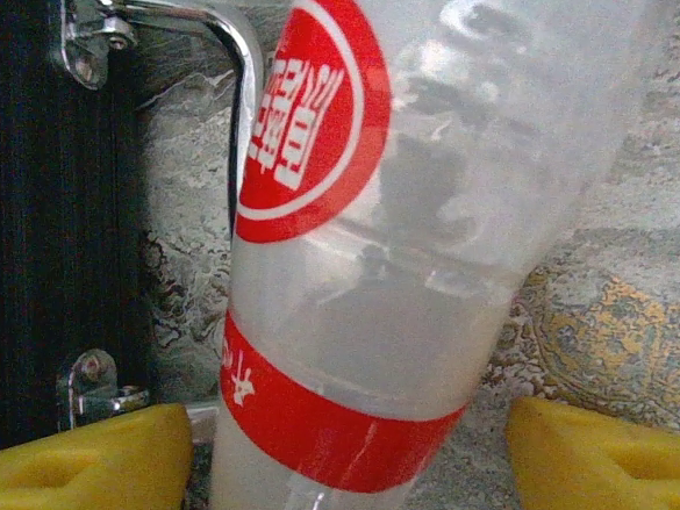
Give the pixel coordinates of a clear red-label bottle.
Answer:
(366, 263)

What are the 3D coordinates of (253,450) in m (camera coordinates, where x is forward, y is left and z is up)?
(0.072, 0.014, -0.031)

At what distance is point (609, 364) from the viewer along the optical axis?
0.293 feet

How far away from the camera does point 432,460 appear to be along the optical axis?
10.0 centimetres

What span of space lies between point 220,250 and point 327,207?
0.213 ft

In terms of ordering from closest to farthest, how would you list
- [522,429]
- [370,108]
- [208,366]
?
[370,108], [522,429], [208,366]

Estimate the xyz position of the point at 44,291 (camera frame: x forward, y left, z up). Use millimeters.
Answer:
(91, 59, -7)

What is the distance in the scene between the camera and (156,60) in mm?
124

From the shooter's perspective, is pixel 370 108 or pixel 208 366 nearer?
pixel 370 108

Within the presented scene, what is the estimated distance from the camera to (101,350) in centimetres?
10.1

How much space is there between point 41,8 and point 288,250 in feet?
0.267

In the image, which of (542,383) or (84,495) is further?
(542,383)

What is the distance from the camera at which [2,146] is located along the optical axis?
85mm

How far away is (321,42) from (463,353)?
48 millimetres

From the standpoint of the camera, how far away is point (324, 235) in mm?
61

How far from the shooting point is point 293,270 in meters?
0.064

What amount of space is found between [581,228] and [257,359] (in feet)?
0.228

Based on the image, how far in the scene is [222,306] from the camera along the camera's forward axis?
118mm
